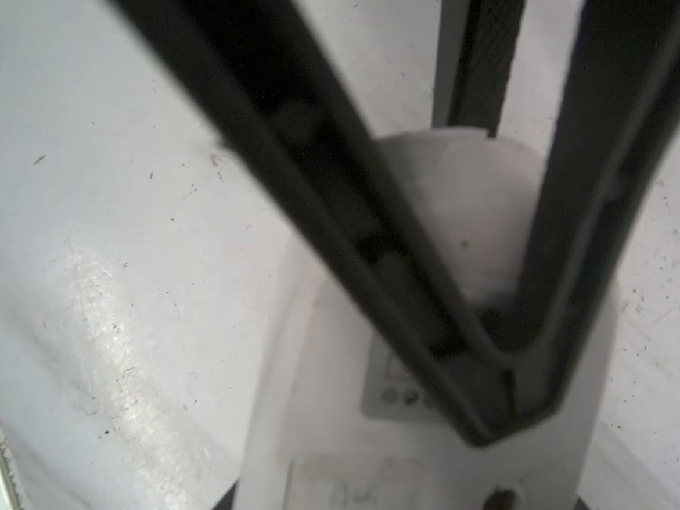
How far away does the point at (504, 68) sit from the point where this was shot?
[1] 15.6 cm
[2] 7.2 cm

[2]

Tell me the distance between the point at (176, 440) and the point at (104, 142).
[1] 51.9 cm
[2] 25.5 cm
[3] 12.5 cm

[3]

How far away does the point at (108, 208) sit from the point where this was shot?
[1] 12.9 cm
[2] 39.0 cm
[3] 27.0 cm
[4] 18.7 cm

[4]

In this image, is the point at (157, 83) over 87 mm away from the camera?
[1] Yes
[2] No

[1]

